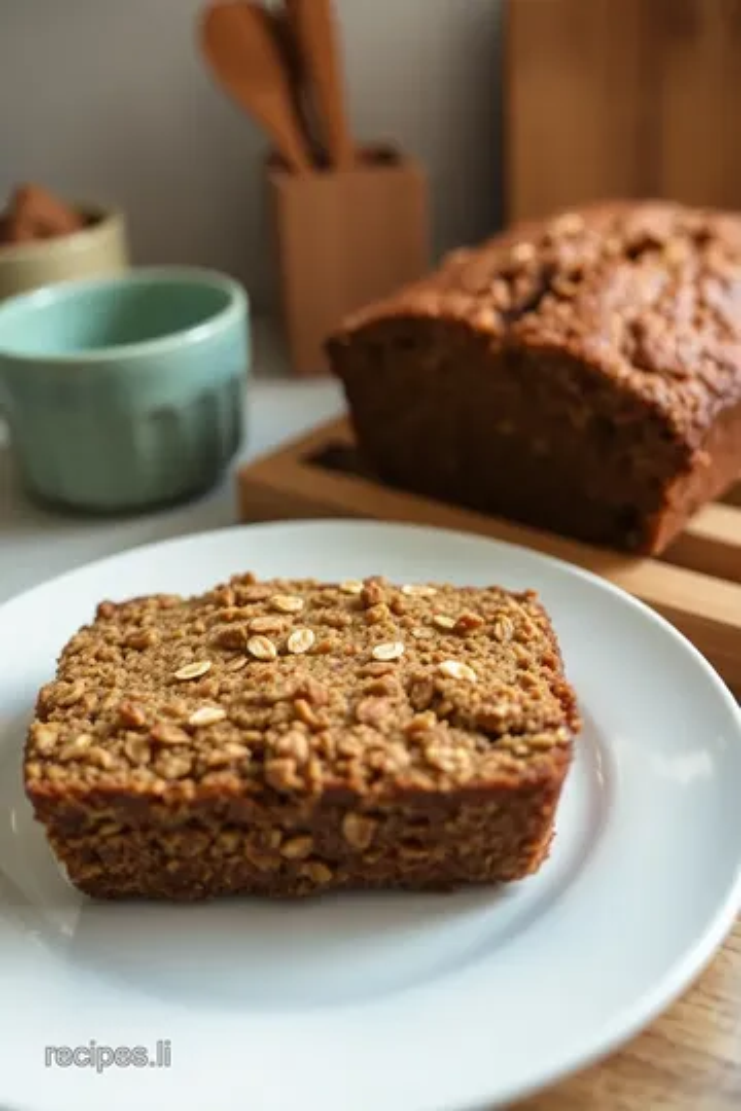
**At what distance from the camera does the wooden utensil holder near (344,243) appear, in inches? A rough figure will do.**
43 inches.

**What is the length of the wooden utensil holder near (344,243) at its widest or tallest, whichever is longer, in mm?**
140 millimeters.

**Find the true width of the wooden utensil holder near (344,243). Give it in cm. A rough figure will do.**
10 centimeters.

